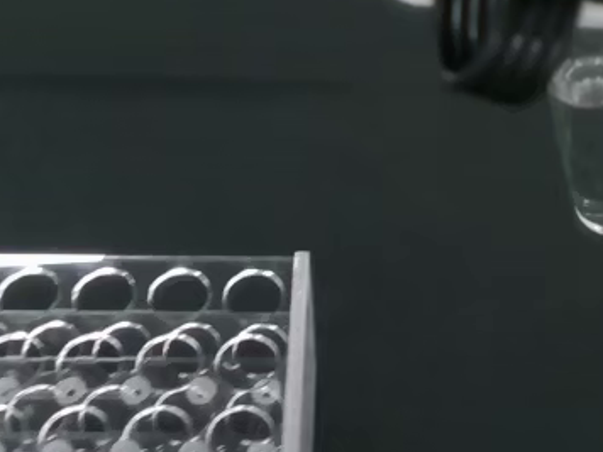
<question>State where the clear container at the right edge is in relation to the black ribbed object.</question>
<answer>The clear container is just to the right of and below the black ribbed object.</answer>
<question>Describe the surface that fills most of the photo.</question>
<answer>It is a plain, dark surface.</answer>
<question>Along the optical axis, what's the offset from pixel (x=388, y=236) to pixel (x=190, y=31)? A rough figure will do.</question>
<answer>The front-to-back separation from pixel (x=388, y=236) back to pixel (x=190, y=31) is 79 millimetres.</answer>
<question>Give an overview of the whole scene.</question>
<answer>A clear rack with rows of round holes is in the lower left, against a dark background. A blurry black ribbed object reaches in at the top right, close to a clear container that is partly cut off by the right edge.</answer>
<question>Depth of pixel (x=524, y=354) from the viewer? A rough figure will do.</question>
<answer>From the lens, pixel (x=524, y=354) is about 399 millimetres away.</answer>
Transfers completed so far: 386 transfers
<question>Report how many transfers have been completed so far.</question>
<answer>386 transfers</answer>
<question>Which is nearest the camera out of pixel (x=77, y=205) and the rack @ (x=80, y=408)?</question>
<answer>Of the two, pixel (x=77, y=205) and the rack @ (x=80, y=408), the one nearest the camera is the rack @ (x=80, y=408).</answer>
